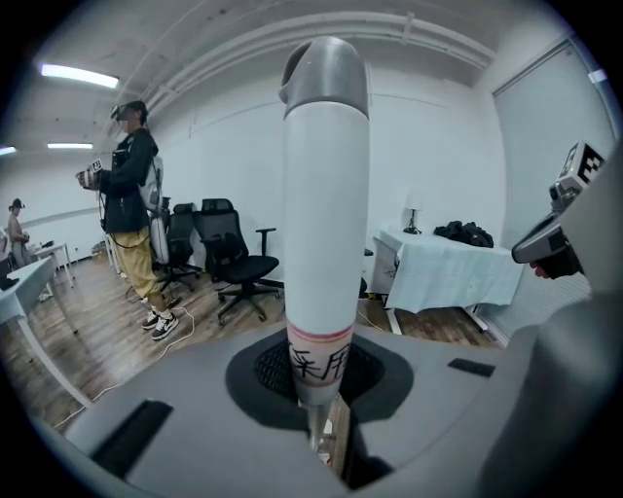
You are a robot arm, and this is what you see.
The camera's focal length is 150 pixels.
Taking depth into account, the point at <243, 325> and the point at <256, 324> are 106 millimeters apart.
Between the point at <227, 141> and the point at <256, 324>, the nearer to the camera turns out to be the point at <256, 324>.
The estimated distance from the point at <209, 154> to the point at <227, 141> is 315 millimeters.
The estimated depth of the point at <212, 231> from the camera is 1248 millimeters.
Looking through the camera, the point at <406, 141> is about 1061 millimeters away.
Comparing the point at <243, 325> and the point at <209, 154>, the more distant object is the point at <209, 154>.
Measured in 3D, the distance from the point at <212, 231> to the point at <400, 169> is 1850 millimeters.
